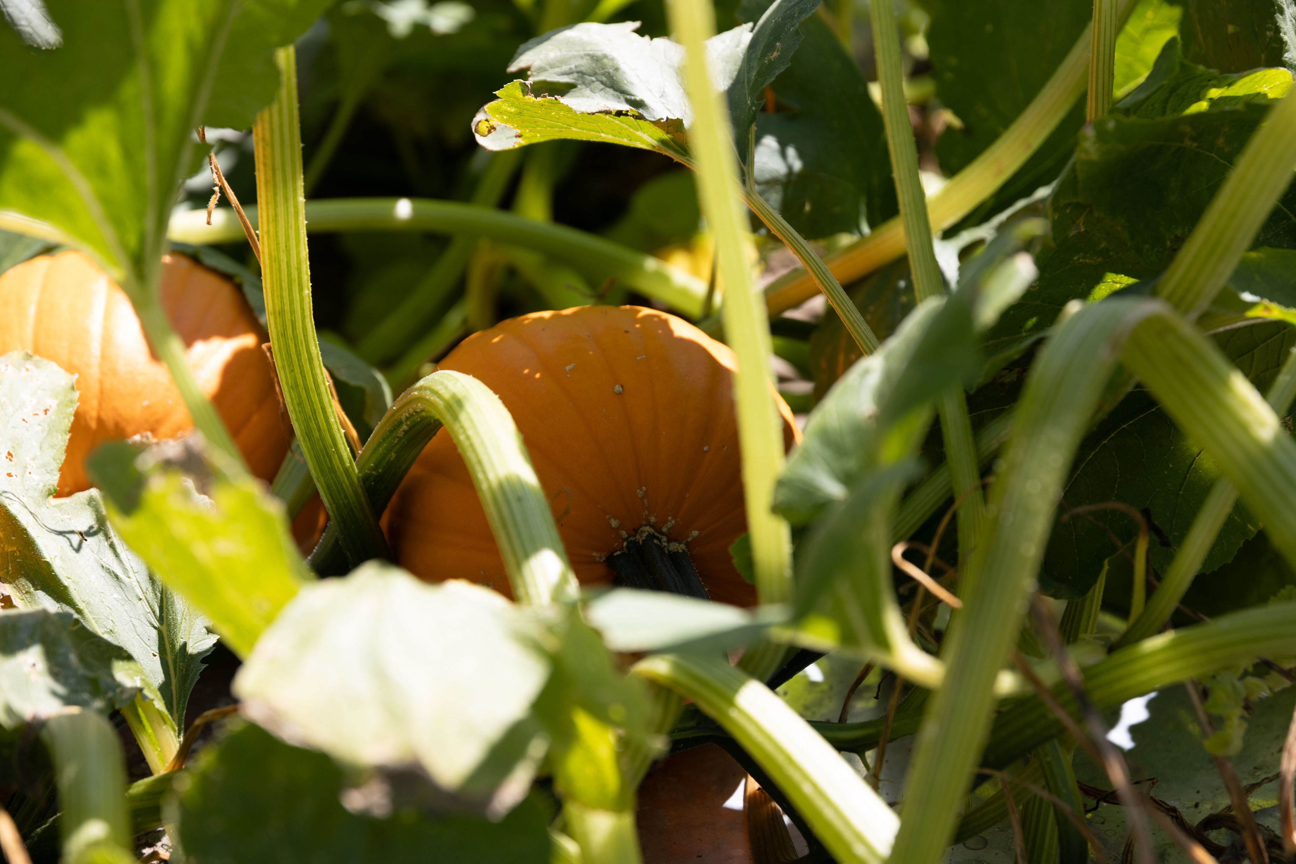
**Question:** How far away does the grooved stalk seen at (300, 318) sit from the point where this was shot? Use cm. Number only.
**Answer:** 75.3

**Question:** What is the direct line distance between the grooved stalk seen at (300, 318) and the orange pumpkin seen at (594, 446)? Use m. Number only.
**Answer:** 0.181

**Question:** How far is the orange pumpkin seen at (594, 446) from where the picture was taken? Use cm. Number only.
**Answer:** 83.7

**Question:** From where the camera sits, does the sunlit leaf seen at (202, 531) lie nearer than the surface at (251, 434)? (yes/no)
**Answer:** yes

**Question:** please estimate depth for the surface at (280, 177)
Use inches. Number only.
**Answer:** 28.7

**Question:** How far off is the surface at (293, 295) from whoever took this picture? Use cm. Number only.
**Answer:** 74.8

